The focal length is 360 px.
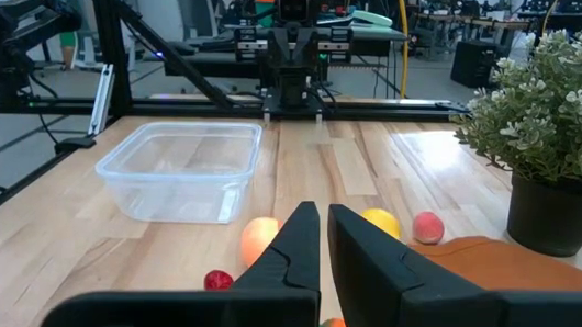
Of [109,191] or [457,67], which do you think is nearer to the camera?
[109,191]

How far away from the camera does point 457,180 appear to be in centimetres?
51.9

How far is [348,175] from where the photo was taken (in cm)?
52.3

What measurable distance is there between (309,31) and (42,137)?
510 mm

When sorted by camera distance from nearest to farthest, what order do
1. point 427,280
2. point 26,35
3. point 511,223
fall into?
point 427,280 < point 511,223 < point 26,35

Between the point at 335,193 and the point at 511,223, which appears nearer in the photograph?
the point at 511,223

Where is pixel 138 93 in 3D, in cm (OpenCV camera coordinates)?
(-35.8, -16.4, 82.5)

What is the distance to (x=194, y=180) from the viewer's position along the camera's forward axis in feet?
1.15

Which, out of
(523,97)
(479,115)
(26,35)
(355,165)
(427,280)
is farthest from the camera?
(26,35)

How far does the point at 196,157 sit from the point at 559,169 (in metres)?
0.45

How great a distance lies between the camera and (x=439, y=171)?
54.4cm

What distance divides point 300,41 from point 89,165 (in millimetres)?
370

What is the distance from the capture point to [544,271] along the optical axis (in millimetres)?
324

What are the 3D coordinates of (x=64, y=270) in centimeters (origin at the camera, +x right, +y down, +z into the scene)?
(-21.3, 10.1, 32.9)

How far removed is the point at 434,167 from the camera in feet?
1.82

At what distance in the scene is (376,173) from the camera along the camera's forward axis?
530 mm

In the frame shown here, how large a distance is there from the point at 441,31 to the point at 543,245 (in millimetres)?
5549

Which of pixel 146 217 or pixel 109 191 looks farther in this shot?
pixel 109 191

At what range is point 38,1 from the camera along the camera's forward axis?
2.504 feet

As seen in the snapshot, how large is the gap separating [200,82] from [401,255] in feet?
2.29

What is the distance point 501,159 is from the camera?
35.1cm

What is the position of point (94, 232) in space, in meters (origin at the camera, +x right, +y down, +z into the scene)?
(-0.214, 0.075, 0.383)

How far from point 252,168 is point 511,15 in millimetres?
5228
